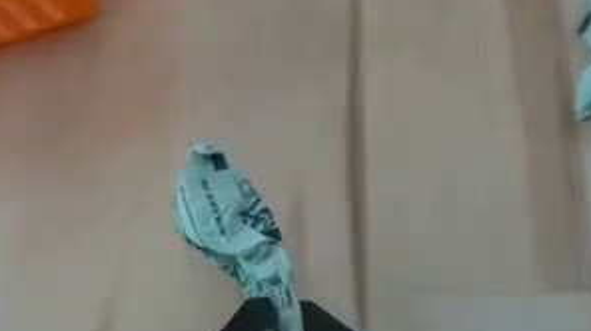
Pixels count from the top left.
Q1. camera to the spot at pixel (18, 172) distance pls
A1. approx. 15.1 centimeters

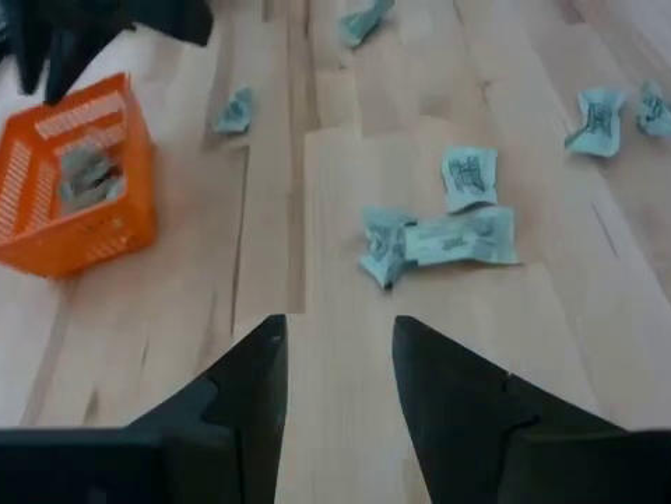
Q2. camera to the spot at pixel (406, 287) distance pls
A2. approx. 25.4 centimeters

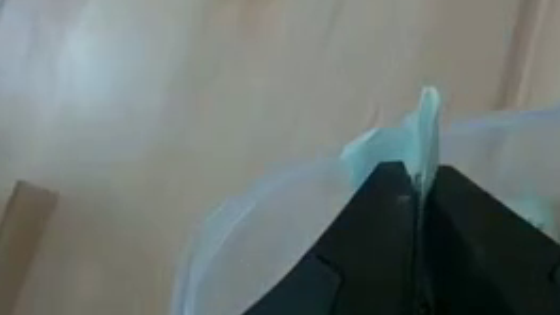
Q3. camera to the spot at pixel (107, 290) distance pls
A3. approx. 23.2 centimeters

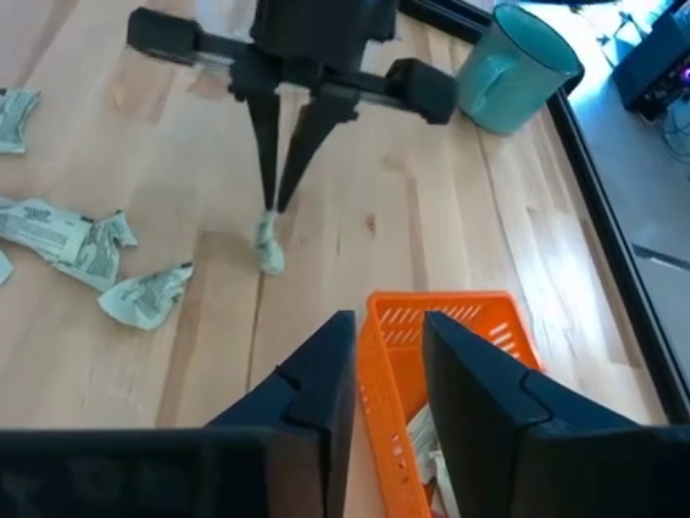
Q4. camera to the spot at pixel (181, 356) distance pls
A4. approx. 26.4 centimeters

